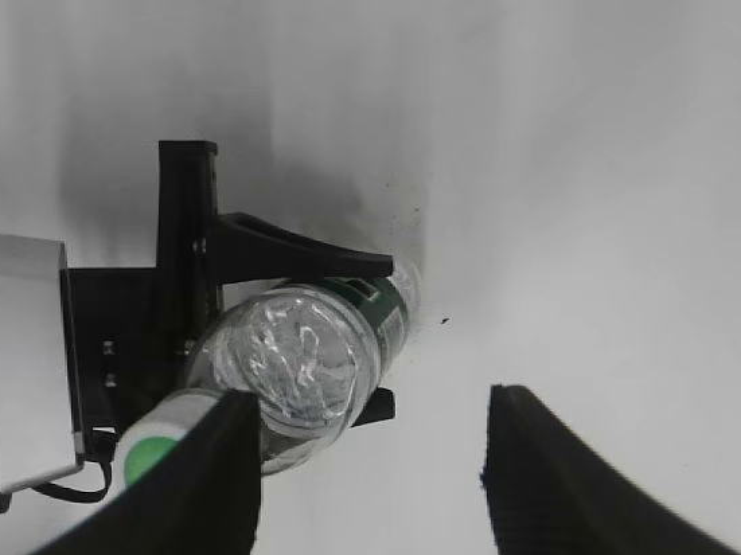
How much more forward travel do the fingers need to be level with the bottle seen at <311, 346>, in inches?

It's 4.0 inches.

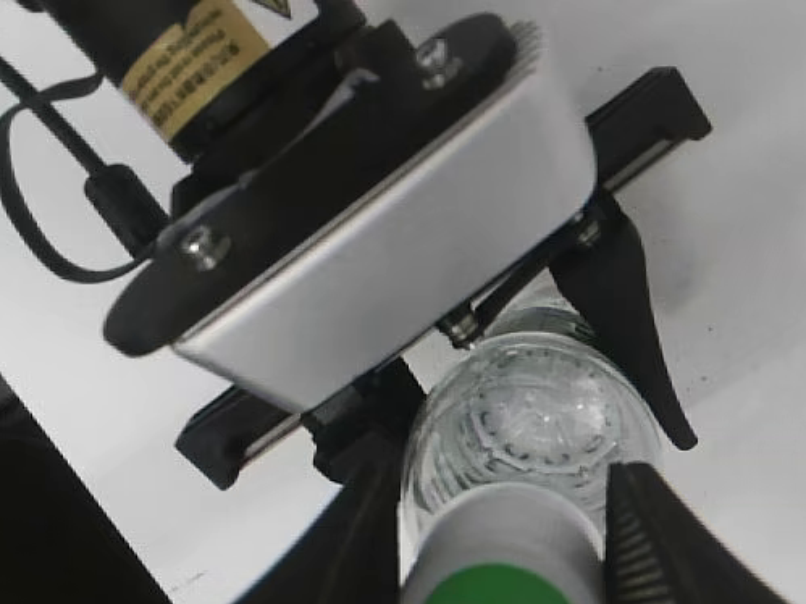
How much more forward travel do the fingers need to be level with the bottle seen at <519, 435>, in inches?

It's 1.9 inches.

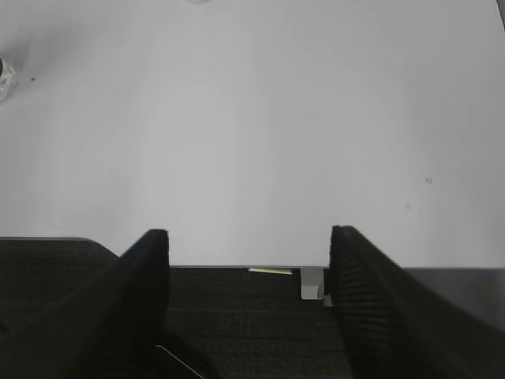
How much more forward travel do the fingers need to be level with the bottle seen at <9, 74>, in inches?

It's 11.6 inches.

